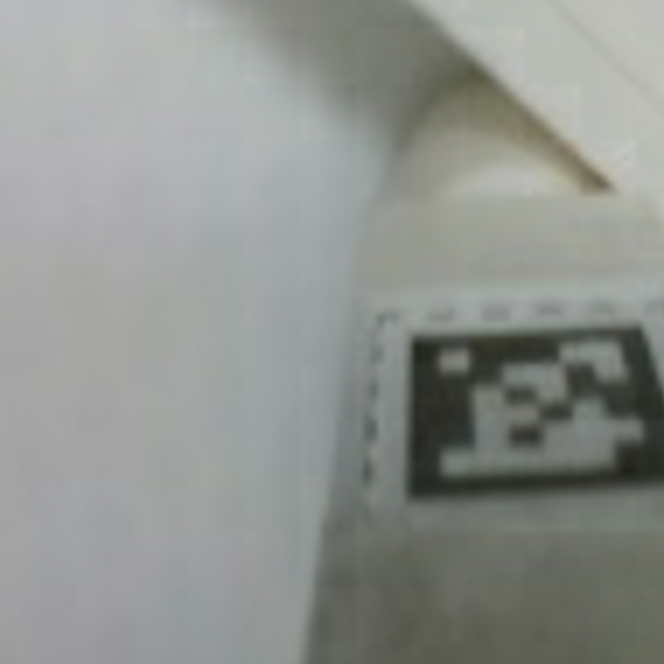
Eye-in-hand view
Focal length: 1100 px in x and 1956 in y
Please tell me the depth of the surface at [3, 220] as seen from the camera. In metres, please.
About 0.155 metres.
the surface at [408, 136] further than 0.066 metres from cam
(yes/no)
Yes.
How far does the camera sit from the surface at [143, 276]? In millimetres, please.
About 155 millimetres.
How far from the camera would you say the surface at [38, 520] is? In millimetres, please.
About 163 millimetres.
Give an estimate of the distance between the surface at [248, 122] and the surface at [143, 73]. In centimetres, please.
About 1.4 centimetres.
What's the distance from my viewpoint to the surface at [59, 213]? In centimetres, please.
About 15.4 centimetres.
